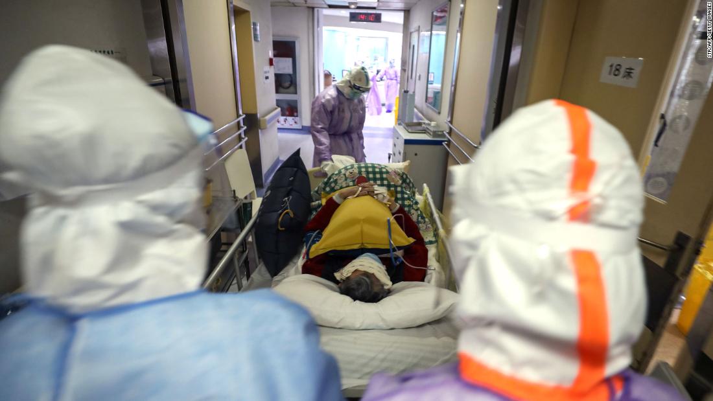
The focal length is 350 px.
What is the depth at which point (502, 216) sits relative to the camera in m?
0.55

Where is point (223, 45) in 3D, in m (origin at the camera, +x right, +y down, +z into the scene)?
(-1.23, -1.44, 3.25)

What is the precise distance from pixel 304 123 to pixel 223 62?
454 cm

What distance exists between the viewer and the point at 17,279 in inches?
50.6

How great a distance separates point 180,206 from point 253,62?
13.4 feet

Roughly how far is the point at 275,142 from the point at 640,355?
4931 millimetres

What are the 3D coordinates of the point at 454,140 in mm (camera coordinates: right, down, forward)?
(944, -573, 3381)

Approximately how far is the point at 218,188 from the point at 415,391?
186cm

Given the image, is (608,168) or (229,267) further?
(229,267)

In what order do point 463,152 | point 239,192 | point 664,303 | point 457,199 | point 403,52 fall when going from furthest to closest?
point 403,52
point 463,152
point 239,192
point 664,303
point 457,199

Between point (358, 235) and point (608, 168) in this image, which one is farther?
point (358, 235)

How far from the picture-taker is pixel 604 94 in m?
1.67

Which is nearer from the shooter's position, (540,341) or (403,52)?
(540,341)

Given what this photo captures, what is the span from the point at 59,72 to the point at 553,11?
2186mm

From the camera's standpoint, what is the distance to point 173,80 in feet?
7.52

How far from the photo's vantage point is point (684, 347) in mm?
1314

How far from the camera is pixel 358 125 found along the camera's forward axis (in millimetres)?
3742

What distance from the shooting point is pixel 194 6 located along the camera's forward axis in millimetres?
2607

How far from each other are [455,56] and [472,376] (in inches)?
131

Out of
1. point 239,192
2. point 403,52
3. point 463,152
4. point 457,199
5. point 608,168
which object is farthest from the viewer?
point 403,52

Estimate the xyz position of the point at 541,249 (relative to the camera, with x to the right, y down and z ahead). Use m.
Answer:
(0.27, 0.07, 0.52)

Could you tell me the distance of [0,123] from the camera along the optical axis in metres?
0.53

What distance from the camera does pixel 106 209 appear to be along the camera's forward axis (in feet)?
1.89
